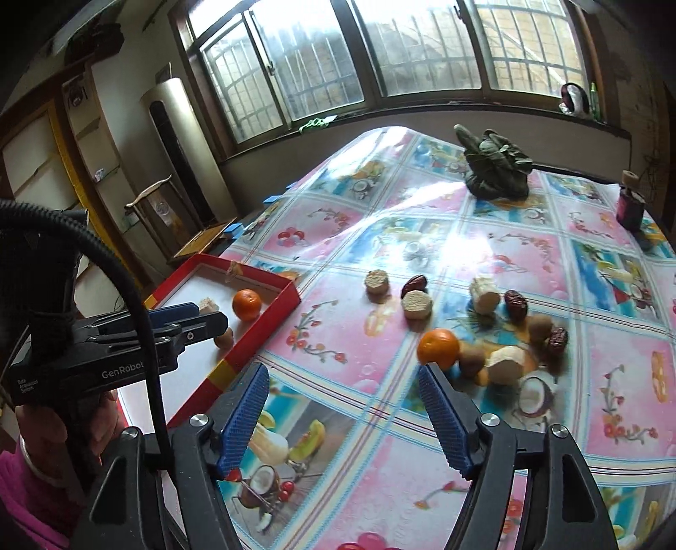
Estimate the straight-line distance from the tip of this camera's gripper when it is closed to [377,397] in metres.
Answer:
0.073

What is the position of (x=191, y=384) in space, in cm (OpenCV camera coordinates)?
(-16.1, 9.0, 23.9)

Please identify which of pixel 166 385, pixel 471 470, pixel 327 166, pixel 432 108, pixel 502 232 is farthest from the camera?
pixel 432 108

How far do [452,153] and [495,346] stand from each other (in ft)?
1.559

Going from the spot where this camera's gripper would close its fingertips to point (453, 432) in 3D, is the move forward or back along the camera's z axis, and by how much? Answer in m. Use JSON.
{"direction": "back", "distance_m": 0.053}

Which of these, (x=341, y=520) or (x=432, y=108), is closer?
(x=341, y=520)

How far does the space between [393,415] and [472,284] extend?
132mm

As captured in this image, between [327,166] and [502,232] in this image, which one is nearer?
[502,232]

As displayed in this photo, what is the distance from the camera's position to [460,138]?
355mm

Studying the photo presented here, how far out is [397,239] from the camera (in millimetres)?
333

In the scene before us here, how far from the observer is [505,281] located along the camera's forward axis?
22.6 centimetres

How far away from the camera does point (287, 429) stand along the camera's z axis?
0.185 meters

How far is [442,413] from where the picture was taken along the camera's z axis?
8.8 cm

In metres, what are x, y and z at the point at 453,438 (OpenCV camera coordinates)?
(0.039, 0.047, 0.075)

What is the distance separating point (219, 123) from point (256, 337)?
7.182ft

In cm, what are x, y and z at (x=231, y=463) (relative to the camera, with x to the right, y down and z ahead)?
(-3.5, 5.2, 6.7)

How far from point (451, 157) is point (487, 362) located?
0.472 metres

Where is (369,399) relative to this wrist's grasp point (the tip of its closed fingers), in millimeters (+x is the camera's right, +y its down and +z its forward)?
(21, 38, 58)

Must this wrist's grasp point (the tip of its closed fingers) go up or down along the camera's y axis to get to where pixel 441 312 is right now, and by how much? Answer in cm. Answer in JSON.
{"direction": "up", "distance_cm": 2.6}

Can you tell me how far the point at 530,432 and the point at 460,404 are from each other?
0.031 metres

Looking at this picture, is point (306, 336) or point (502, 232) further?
point (502, 232)

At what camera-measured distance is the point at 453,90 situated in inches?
35.44

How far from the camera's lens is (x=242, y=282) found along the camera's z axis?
1.155 feet

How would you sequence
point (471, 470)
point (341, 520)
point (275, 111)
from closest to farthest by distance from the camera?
point (471, 470), point (341, 520), point (275, 111)

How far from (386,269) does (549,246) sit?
0.706 ft

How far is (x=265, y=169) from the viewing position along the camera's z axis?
1.639 metres

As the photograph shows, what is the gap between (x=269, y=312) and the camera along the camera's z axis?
25.8 centimetres
